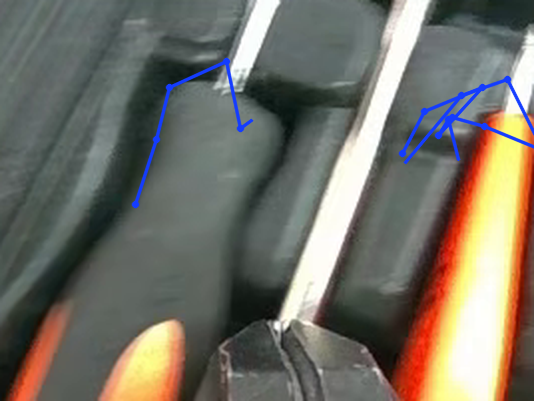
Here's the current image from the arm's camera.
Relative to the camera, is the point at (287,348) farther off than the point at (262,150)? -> No.
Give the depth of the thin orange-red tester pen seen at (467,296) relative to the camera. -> 0.100 meters.
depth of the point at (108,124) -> 0.114 meters.
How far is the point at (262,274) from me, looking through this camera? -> 0.105 meters.
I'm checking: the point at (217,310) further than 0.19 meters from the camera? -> No.
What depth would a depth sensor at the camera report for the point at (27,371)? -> 0.097 meters.
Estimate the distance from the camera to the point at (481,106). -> 0.116 meters.
